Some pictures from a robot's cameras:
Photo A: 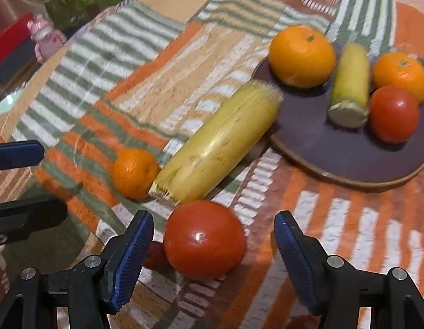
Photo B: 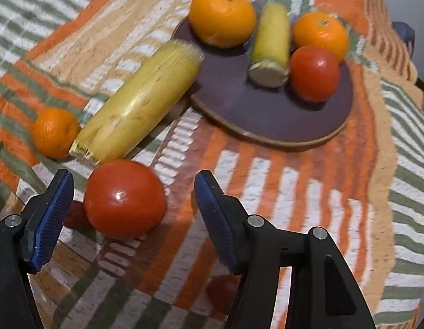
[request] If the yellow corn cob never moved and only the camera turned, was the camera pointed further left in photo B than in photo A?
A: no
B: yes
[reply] A
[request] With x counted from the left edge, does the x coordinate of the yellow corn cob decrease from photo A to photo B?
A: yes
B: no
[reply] A
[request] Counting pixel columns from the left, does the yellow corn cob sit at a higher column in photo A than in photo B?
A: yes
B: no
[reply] A
